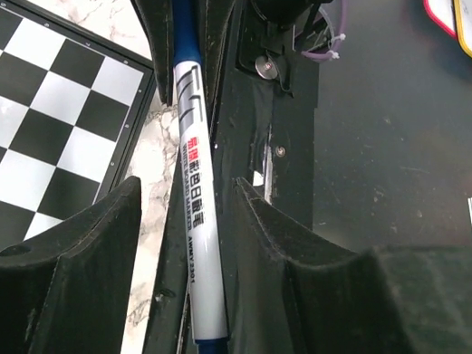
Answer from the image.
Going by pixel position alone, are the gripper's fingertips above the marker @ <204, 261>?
Yes

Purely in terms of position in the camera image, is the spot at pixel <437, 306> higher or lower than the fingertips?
Lower

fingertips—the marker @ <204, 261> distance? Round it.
5 centimetres

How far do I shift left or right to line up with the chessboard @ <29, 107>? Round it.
Left by 13 centimetres

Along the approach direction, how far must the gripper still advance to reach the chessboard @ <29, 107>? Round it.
11 centimetres

